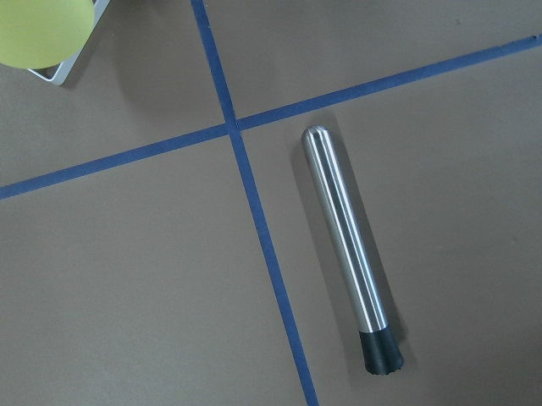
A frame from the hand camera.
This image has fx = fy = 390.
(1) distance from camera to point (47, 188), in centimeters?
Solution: Approximately 33.2 cm.
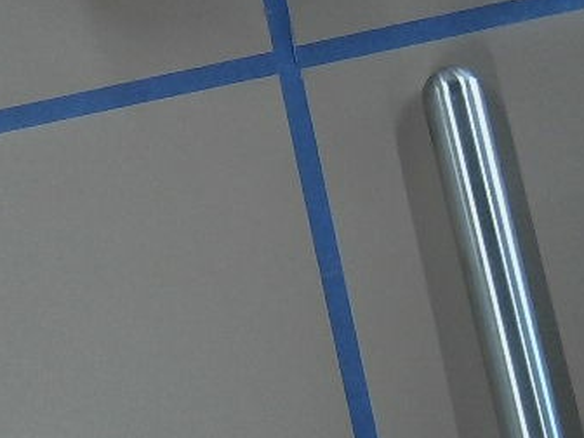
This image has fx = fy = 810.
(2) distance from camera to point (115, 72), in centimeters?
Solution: Approximately 34.3 cm.
